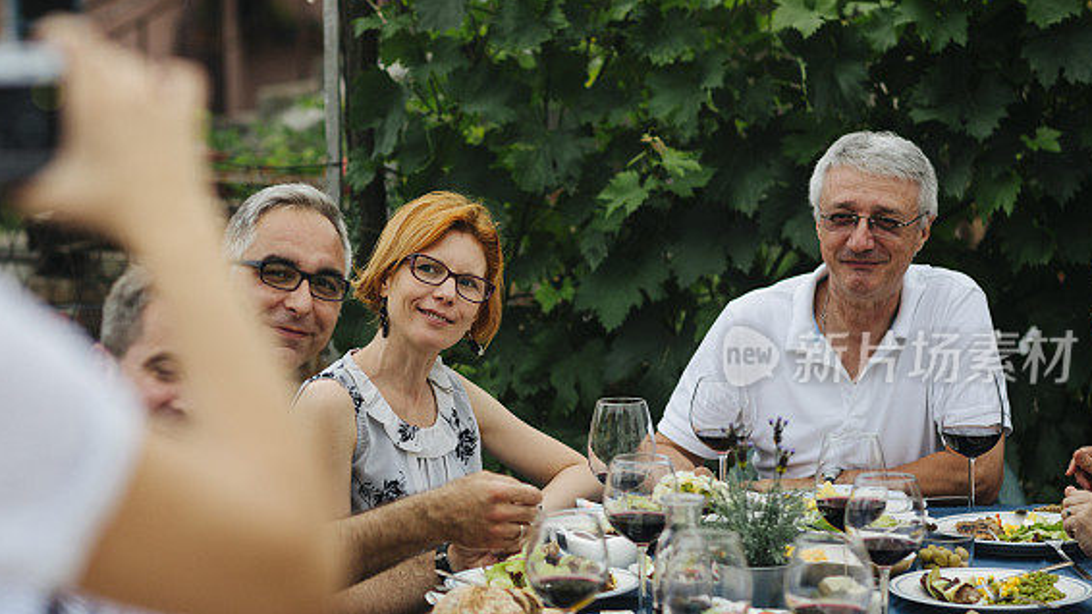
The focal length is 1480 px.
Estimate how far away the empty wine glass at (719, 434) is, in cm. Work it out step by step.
Endpoints: (718, 376), (721, 480)
Actual span ≈ 24.8 cm
Apparent span = sqrt((721 - 718)^2 + (480 - 376)^2) = 104 px
Distance from the camera = focal length * actual span / apparent span = 1480 * 24.8 / 104 = 352.9 cm
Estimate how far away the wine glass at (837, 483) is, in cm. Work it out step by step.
Endpoints: (875, 433), (821, 516)
Actual span ≈ 19.2 cm
Apparent span = sqrt((875 - 821)^2 + (516 - 433)^2) = 99 px
Distance from the camera = focal length * actual span / apparent span = 1480 * 19.2 / 99 = 287.0 cm
